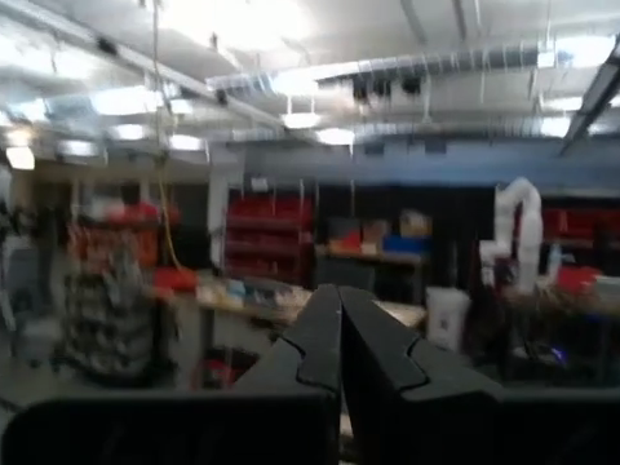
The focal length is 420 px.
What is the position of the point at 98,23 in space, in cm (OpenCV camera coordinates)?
(-184.9, -182.5, 359.9)

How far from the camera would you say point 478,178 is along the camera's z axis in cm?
496.6

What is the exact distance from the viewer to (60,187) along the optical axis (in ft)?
16.321

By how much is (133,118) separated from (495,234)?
4530 mm

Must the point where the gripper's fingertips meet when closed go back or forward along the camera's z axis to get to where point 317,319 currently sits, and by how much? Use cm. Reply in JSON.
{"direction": "back", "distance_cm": 2.6}

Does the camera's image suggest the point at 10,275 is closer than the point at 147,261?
No

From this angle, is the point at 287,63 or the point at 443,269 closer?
the point at 287,63

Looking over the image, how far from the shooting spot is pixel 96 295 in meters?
3.349

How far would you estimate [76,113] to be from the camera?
5.122 meters

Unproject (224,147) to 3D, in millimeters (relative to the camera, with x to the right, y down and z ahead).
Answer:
(-1195, -1173, 5791)

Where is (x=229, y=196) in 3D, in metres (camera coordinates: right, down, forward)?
(-1.116, -0.488, 5.758)

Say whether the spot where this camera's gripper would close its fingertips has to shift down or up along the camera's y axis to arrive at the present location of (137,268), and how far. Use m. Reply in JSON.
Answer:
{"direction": "down", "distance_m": 0.260}

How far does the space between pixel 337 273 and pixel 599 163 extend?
3334 millimetres

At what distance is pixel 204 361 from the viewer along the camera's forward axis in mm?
3274

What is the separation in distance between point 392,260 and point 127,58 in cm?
351.7

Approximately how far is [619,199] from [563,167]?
71.5 centimetres

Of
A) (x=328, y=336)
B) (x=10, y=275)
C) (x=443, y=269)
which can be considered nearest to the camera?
(x=328, y=336)

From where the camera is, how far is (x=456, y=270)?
4962mm

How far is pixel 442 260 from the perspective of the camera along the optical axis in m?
5.022

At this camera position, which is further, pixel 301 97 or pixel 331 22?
pixel 301 97

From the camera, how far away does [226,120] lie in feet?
18.151

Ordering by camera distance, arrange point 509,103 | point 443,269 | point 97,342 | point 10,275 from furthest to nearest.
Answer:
point 443,269 > point 509,103 > point 10,275 > point 97,342

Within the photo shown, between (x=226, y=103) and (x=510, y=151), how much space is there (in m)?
3.308

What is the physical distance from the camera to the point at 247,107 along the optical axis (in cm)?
493.3

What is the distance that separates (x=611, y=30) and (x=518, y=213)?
6.677 ft

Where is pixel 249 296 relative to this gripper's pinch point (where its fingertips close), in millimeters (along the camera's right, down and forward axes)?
(-406, 403, 2648)

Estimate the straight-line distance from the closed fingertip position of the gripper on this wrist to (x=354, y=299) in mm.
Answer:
15
